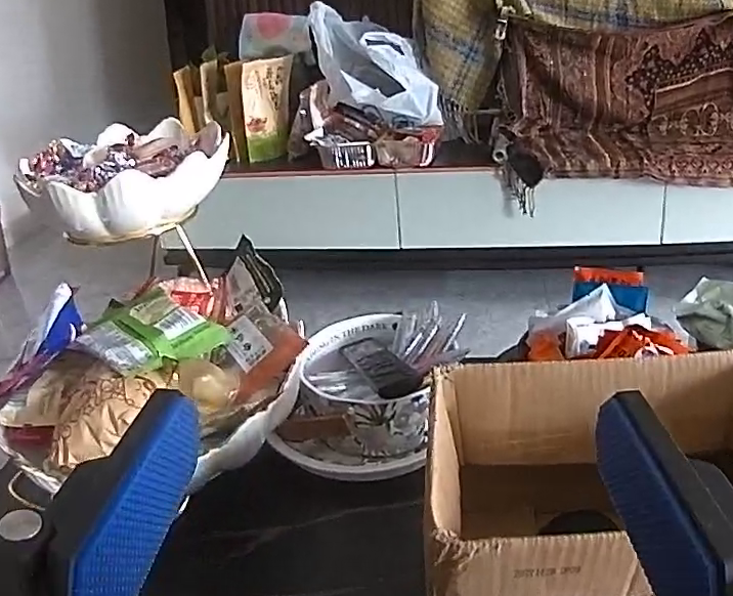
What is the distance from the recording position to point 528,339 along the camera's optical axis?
0.57 m

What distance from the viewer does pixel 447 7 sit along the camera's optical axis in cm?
145.1

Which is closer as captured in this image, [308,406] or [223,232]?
[308,406]

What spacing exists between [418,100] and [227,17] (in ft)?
2.30

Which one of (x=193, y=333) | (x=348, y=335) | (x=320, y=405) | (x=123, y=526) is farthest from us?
(x=348, y=335)

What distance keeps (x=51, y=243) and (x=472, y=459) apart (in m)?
2.46

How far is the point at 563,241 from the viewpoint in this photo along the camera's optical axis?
1472 mm

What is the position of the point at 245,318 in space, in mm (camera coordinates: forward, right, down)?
(537, -104, 19)

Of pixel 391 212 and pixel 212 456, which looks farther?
pixel 391 212

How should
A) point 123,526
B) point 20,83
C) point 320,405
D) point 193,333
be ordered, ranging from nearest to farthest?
point 123,526
point 193,333
point 320,405
point 20,83

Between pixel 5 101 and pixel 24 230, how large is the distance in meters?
0.58

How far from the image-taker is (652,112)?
1497mm

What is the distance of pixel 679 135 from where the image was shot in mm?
1467

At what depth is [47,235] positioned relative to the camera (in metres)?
2.50

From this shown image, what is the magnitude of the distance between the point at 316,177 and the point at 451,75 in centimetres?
43.7

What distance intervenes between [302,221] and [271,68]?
408 millimetres

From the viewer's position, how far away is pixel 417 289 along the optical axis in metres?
1.59

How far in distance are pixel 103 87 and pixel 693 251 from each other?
297.5cm

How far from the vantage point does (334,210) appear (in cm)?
153.9

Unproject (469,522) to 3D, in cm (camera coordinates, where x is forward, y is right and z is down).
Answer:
(42.0, 7.0, 15.8)

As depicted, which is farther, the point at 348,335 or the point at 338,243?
the point at 338,243

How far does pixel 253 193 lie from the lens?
155.4 centimetres

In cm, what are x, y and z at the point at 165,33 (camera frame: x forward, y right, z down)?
(369.1, -132.4, -168.0)
